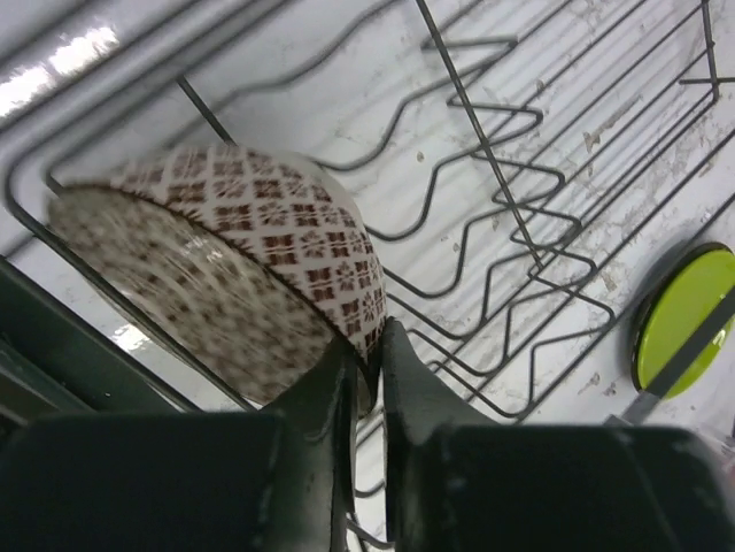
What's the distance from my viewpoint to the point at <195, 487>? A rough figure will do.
0.03m
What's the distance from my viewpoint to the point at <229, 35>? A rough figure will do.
0.19m
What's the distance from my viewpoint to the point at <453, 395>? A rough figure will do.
0.09m
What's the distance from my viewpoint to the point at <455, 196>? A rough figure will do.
0.27m
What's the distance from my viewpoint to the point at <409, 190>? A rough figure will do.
0.26m
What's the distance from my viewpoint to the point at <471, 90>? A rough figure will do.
0.26m
